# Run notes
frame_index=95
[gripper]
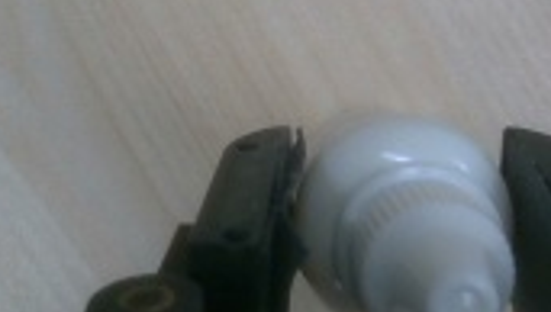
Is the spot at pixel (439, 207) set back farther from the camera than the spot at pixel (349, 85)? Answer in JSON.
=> {"answer": false}
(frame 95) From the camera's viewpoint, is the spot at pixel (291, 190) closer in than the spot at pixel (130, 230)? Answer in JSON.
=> {"answer": true}
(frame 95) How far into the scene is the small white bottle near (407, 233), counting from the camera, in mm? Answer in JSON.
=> {"answer_mm": 77}
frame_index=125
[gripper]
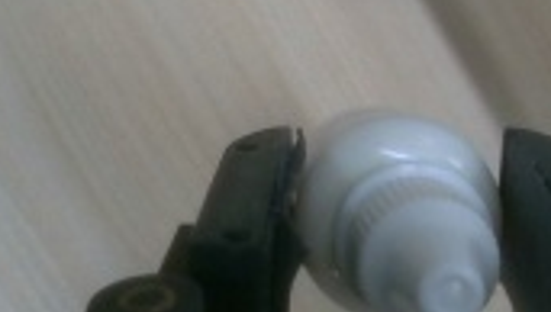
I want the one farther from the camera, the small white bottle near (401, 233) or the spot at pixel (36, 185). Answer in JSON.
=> {"answer": "spot at pixel (36, 185)"}
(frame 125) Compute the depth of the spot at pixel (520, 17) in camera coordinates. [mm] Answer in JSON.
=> {"answer_mm": 197}
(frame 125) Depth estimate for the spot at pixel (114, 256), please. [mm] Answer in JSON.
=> {"answer_mm": 204}
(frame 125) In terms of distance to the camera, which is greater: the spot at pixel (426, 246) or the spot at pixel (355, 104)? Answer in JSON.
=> {"answer": "spot at pixel (355, 104)"}
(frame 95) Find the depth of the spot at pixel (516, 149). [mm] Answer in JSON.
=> {"answer_mm": 97}
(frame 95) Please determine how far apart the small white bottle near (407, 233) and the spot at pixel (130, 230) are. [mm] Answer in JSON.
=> {"answer_mm": 82}
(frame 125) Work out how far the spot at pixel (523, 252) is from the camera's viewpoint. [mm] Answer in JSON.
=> {"answer_mm": 90}
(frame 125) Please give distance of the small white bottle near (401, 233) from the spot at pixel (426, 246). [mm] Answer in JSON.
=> {"answer_mm": 3}
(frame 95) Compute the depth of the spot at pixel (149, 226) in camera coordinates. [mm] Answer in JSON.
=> {"answer_mm": 146}
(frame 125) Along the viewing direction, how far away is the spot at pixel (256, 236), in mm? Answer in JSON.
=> {"answer_mm": 76}
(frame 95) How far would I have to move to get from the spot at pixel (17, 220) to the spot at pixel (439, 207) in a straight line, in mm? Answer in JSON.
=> {"answer_mm": 98}
